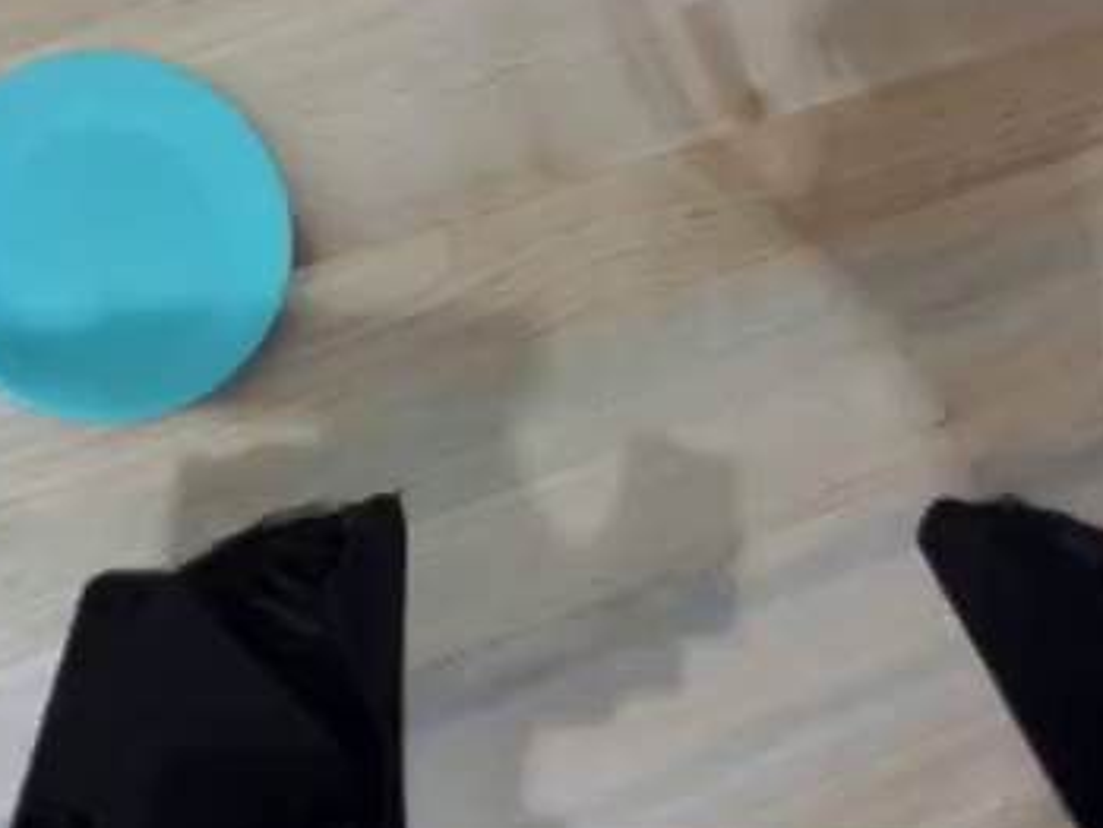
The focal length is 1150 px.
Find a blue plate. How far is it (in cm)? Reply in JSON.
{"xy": [102, 203], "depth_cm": 36.3}
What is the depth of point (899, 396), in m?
0.408
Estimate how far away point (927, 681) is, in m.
0.411
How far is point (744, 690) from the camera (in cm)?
40.1
